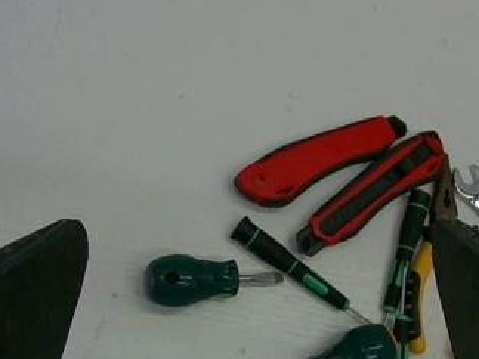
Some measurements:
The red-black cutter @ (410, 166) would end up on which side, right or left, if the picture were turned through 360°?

right

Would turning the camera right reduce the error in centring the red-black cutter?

yes

